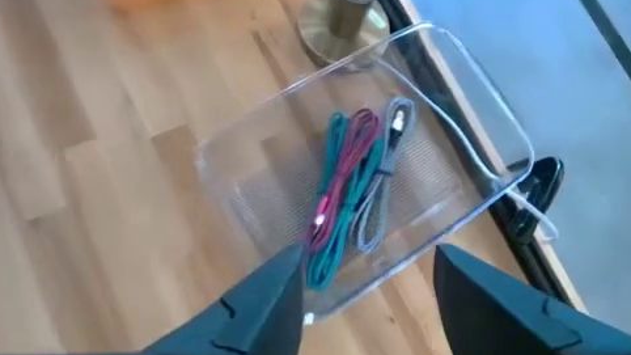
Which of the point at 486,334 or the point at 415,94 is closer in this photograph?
the point at 486,334

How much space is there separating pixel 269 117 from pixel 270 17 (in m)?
0.112

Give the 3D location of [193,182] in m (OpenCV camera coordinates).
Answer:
(-0.114, 0.005, 0.403)

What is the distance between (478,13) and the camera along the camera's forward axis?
1.452m

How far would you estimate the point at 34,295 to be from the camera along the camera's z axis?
0.364m

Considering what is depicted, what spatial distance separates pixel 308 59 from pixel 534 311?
1.346ft

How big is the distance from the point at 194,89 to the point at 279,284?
377 mm

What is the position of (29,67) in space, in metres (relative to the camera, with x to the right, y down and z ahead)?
(-0.268, -0.103, 0.409)

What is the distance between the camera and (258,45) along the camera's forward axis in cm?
44.4

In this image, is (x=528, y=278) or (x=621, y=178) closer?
(x=528, y=278)

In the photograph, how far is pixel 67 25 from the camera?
0.424 metres

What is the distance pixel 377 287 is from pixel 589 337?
0.355 m

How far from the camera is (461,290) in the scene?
0.277 ft

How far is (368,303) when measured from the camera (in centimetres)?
39.8

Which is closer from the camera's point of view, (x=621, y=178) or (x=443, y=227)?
(x=443, y=227)

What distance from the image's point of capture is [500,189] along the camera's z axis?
414 millimetres

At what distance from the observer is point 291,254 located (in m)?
0.098

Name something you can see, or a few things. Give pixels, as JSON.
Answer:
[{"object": "grey USB cable", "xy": [382, 187]}]
